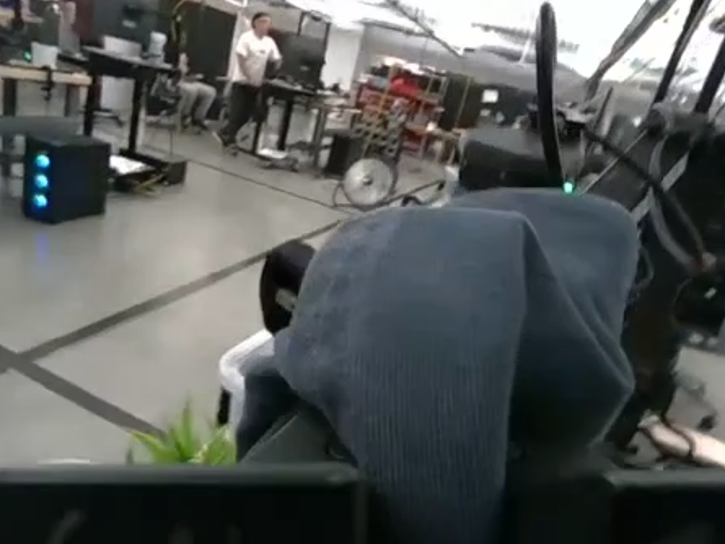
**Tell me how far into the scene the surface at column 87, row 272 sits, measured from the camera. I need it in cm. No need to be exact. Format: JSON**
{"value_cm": 285}

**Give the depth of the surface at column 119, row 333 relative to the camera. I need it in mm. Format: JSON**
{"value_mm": 2387}

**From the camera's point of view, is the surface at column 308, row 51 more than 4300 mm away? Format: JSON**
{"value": true}

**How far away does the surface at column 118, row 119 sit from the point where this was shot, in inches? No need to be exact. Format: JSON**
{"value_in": 200}

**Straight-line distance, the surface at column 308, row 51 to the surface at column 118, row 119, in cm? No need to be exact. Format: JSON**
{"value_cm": 212}

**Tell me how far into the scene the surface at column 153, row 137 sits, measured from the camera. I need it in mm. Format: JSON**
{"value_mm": 5663}

